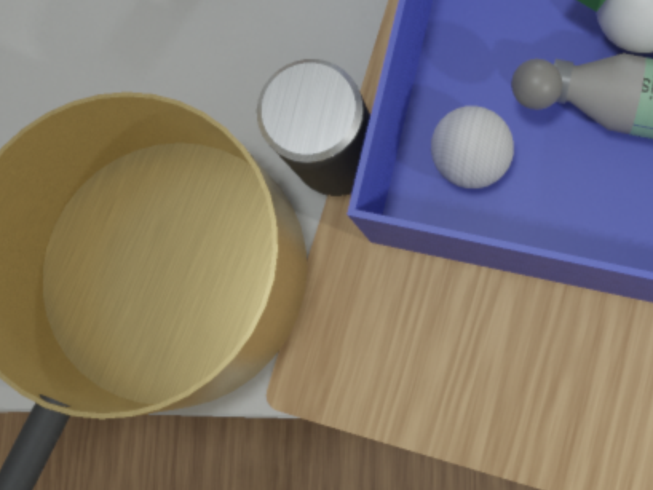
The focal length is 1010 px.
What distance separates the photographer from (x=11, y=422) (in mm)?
1610

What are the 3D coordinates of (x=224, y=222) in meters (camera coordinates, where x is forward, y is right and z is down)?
(0.742, -0.072, -0.017)

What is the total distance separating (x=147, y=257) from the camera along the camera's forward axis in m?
0.748

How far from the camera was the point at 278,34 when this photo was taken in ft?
2.497

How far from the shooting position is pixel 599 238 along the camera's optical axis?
0.698 m

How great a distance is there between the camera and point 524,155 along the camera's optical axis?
71.4 cm

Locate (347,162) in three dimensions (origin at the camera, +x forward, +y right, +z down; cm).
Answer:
(64.7, 1.4, -5.3)

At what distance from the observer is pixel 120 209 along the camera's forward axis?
2.481ft

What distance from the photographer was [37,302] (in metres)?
0.745

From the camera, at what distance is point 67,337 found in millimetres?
749

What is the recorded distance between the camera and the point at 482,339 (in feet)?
2.311
